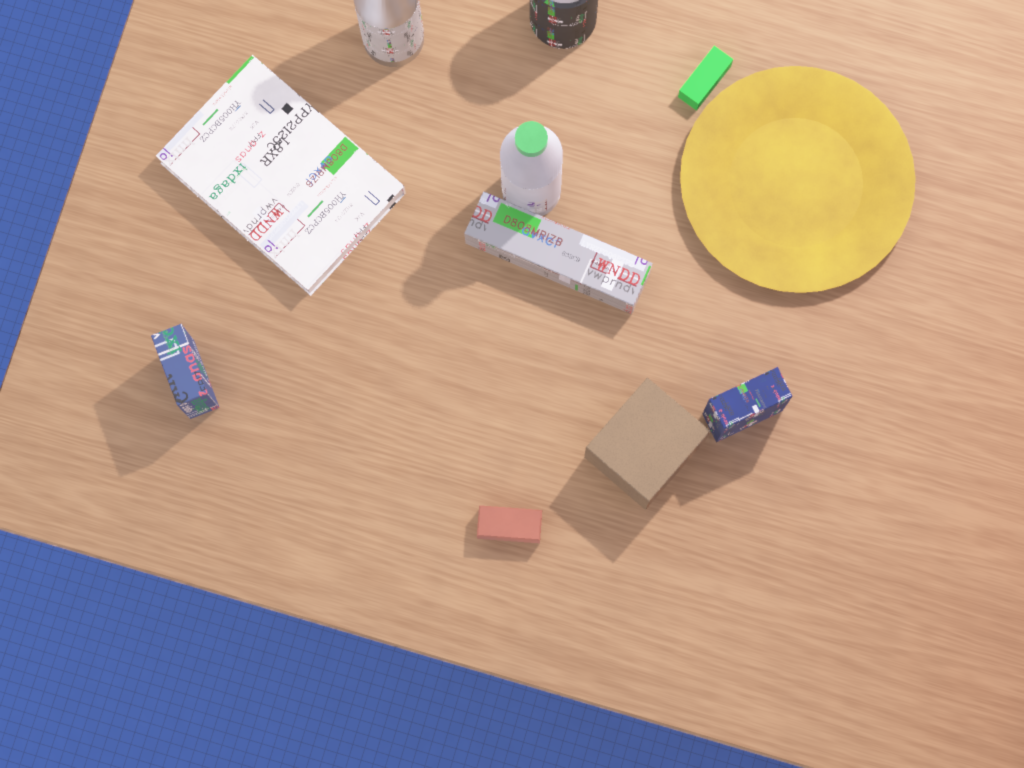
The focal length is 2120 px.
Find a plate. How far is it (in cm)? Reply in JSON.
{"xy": [797, 179], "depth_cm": 208.0}
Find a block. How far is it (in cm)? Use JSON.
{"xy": [705, 78], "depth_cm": 208.0}
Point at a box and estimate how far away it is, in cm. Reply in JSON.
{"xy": [185, 371], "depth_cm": 197.5}
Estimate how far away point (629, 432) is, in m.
1.974
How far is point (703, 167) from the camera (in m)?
2.074
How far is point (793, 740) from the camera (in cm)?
198.5
